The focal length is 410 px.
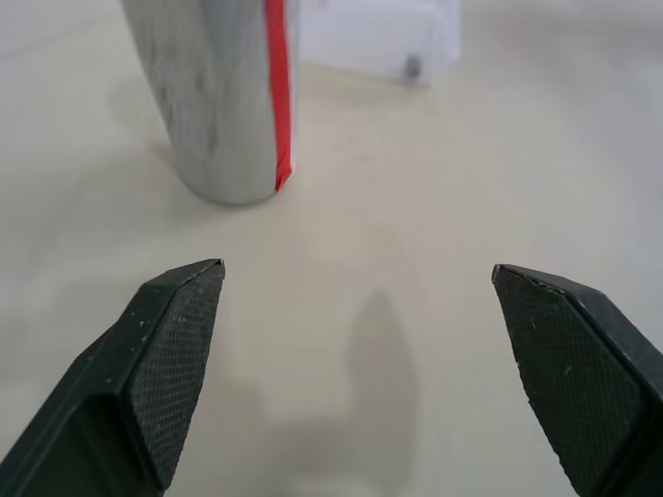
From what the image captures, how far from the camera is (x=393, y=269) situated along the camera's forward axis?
0.564 feet

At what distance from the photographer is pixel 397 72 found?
0.859 ft

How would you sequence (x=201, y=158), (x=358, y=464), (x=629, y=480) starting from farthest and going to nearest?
(x=201, y=158), (x=358, y=464), (x=629, y=480)

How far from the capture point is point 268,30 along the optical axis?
0.135 meters

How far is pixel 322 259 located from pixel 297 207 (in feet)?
0.101

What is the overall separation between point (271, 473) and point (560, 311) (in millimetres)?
91

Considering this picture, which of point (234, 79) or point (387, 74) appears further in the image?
point (387, 74)

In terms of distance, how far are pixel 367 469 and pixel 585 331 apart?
0.278 feet

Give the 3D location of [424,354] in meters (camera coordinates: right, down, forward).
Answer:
(0.034, 0.039, 0.149)

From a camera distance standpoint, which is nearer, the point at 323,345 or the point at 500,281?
the point at 500,281

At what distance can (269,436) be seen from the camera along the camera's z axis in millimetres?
125

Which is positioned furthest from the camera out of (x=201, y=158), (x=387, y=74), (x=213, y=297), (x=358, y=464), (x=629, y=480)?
(x=387, y=74)

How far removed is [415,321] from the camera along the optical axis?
6.19 inches

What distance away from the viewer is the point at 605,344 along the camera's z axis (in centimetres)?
6.4

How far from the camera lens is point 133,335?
0.065 m

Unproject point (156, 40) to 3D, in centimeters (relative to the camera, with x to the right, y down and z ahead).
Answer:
(-5.7, -6.8, 13.2)

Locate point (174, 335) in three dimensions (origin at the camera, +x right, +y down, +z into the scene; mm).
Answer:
(-27, 15, 71)

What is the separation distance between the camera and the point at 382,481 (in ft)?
0.403

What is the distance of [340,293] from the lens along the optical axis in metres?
0.163

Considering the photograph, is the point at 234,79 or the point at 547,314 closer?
the point at 547,314

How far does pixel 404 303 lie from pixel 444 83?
0.166m

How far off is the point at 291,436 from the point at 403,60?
24.1 cm

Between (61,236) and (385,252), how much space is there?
13.5cm
